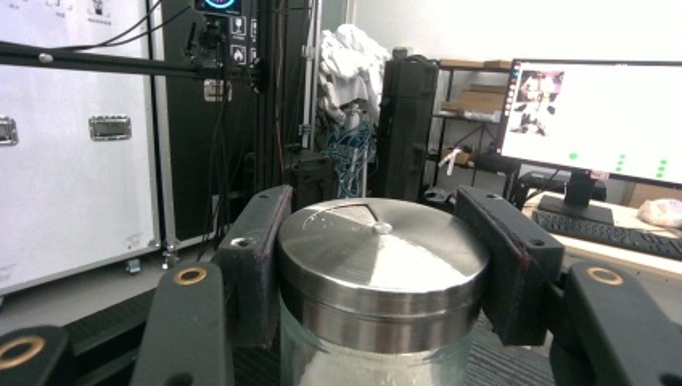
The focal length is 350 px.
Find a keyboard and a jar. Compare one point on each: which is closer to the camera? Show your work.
Keyboard: pixel (637, 240), depth ≈ 98.6 cm
Jar: pixel (382, 259), depth ≈ 7.5 cm
Depths: 7.5 < 98.6
Closer to the camera: jar
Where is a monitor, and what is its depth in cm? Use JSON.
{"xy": [591, 124], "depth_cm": 111.8}
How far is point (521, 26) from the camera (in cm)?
248.9
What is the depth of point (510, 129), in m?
1.258
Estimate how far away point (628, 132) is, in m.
1.069
